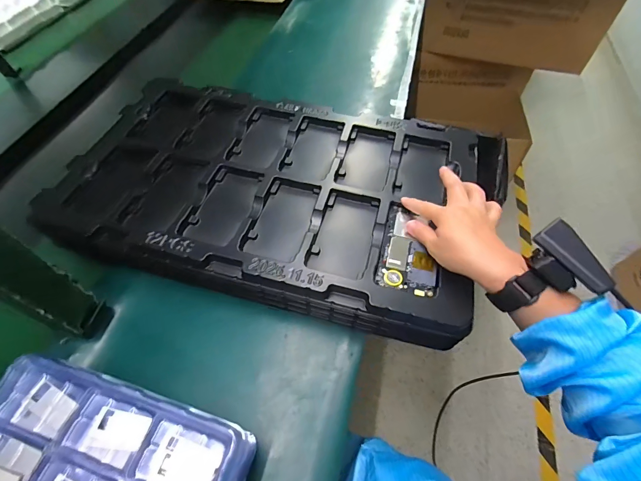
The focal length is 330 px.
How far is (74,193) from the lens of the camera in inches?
18.11

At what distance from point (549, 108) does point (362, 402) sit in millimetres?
1840

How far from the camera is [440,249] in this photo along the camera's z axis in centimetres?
37.0

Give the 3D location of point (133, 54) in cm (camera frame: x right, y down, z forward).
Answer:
(-44.0, -43.7, 78.4)

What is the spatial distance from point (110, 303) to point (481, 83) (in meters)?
1.36

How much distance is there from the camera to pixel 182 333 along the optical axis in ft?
1.42

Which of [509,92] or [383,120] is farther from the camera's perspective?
[509,92]

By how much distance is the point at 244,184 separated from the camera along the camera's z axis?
493mm

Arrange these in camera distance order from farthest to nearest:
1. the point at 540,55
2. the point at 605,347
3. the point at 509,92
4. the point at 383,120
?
the point at 509,92, the point at 540,55, the point at 383,120, the point at 605,347

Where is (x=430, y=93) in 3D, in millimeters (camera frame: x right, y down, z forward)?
(431, -577, 1311)

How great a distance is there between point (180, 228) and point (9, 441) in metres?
0.25

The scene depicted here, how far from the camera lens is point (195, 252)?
0.40 m

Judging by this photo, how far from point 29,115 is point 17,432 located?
85.2cm

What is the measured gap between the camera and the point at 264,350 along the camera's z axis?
427 mm

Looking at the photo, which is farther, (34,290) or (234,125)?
(234,125)

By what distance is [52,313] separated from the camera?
13.42 inches

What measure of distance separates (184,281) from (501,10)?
122.8 centimetres

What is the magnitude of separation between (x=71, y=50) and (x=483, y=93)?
1.31m

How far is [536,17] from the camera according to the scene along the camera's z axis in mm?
1017

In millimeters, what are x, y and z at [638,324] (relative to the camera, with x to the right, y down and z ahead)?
(258, 68, 271)

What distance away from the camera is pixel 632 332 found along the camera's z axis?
0.27 metres

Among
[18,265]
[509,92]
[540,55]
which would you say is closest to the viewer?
[18,265]
